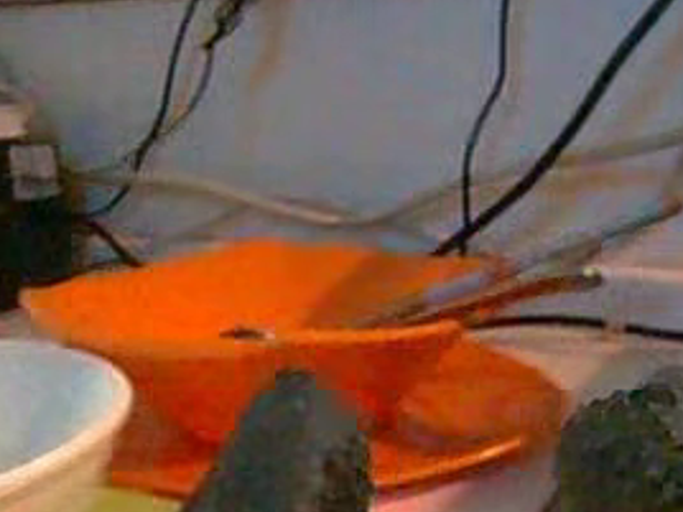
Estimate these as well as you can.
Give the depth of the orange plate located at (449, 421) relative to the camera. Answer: 41.1 centimetres.
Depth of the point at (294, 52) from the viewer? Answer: 61.9 centimetres.
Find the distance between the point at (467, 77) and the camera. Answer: 56.3 centimetres.
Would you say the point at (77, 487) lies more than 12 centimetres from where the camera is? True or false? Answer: True.
